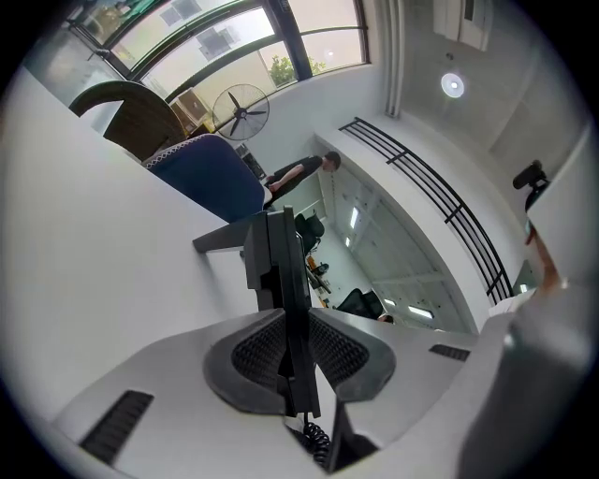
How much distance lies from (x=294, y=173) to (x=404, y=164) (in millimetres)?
2507

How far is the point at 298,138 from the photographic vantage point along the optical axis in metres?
2.813

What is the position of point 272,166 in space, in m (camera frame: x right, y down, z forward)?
(-0.554, -1.741, 3.123)

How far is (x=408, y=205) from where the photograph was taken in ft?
6.266

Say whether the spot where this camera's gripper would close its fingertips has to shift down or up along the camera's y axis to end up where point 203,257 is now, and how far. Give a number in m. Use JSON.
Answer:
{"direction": "up", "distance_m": 0.032}

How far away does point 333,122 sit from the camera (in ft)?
9.059

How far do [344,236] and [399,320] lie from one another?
393.4 cm

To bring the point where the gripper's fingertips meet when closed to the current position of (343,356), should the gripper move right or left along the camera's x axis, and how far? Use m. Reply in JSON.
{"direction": "right", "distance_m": 0.025}

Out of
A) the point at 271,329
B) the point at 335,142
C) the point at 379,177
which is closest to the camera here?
the point at 271,329

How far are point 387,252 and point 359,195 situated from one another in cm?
178.5

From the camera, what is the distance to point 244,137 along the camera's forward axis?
170.8cm

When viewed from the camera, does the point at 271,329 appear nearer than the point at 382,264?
Yes

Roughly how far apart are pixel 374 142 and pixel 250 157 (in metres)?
2.718

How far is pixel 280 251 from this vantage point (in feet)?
0.385

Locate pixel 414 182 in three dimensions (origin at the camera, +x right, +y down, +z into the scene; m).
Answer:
(2.235, -1.067, 2.117)

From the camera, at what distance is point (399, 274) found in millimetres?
3484

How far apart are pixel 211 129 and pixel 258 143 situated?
103.2 cm

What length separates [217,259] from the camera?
0.555ft

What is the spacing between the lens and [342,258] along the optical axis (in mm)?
5586

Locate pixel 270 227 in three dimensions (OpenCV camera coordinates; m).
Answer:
(-0.020, -0.009, 0.113)

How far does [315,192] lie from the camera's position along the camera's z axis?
15.818 feet

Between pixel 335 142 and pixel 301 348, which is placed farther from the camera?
pixel 335 142

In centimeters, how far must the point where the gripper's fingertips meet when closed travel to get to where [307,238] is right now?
132.6

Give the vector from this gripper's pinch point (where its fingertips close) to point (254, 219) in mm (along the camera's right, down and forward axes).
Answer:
(-43, -70, 6)

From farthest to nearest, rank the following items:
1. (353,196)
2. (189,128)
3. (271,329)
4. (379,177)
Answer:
(353,196), (379,177), (189,128), (271,329)

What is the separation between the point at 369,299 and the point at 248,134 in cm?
264.9

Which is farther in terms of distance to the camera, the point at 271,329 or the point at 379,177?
the point at 379,177
